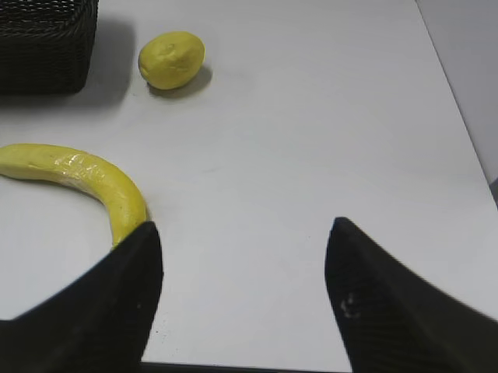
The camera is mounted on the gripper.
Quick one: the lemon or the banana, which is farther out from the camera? lemon
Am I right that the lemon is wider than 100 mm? Nope.
